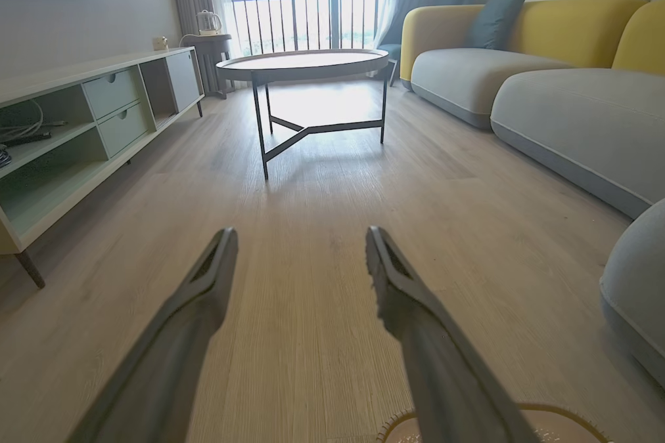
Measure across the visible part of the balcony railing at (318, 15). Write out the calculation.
Real span ≈ 150.5 cm
Edge pixels: (235, 21), (379, 12)
Apparent span = sqrt((379 - 235)^2 + (21 - 12)^2) = 144 px
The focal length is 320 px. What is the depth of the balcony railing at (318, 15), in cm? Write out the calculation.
Depth = focal length * real span / apparent span = 320 * 150.5 / 144 = 334.4 cm
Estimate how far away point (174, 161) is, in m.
1.75
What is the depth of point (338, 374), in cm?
63.9
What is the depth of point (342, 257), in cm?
95.0
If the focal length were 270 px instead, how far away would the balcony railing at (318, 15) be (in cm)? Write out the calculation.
Depth = focal length * real span / apparent span = 270 * 150.5 / 144 = 282.2 cm
